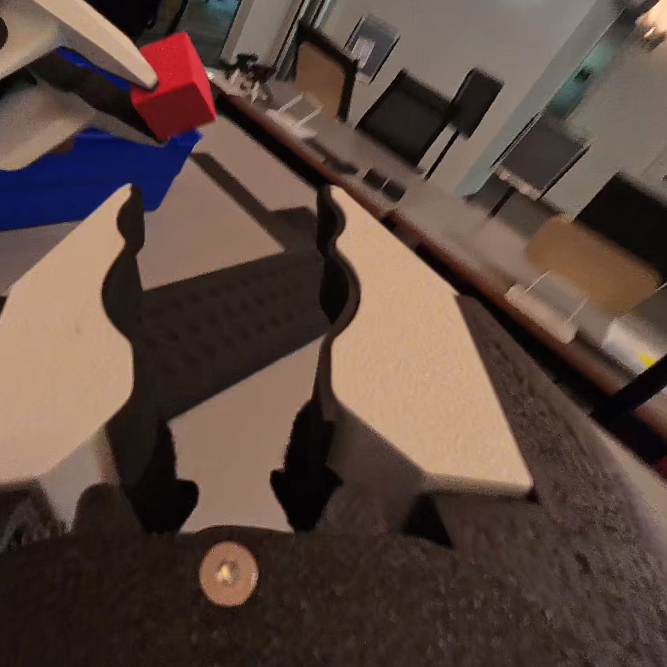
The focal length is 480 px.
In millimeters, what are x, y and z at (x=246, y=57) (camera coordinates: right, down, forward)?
(-418, -1347, 2105)

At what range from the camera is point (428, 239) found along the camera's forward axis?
5.938ft

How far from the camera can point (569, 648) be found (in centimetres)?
5.6

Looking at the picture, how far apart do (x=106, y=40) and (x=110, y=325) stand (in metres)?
0.122

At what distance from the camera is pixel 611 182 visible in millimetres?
1481

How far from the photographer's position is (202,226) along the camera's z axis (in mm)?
526

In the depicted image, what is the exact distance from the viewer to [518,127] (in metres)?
4.768

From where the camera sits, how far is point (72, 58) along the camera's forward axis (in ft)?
1.328

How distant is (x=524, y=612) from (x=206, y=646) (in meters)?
0.031

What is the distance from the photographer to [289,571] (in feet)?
0.182

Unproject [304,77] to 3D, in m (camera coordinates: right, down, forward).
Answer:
(-0.136, -1.212, 2.108)

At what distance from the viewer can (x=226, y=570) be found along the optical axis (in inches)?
2.23

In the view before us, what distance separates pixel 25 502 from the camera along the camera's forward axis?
59mm

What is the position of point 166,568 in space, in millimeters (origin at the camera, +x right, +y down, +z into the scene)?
(-18, 23, 53)

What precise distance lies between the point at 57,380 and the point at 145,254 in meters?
0.406
